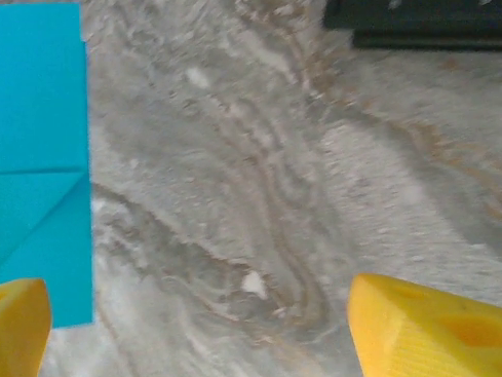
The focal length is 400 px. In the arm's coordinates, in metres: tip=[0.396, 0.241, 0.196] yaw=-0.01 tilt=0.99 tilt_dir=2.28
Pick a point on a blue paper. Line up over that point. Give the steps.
Blue paper: at (1, 179)
Spot straight below the gripper: (431, 261)
Error right in the image: about -0.171 m
Error up in the image: about 0.049 m
Image right, in the arm's axes = (cos(yaw), sin(yaw)) = (cos(-0.01), sin(-0.01)) = (1.000, -0.010)
Image up, in the arm's axes = (-sin(yaw), cos(yaw)) = (0.010, 1.000)
Move = error right * image right + error up * image up = -0.171 * (1.000, -0.010) + 0.049 * (0.010, 1.000) = (-0.171, 0.051) m
Target = tip + move = (0.396, 0.241) + (-0.171, 0.051) = (0.225, 0.292) m
Length of the move = sqrt((-0.171)^2 + 0.051^2) = 0.178 m
Already lined up (within 0.02 m)? 0.178 >= 0.02, so no
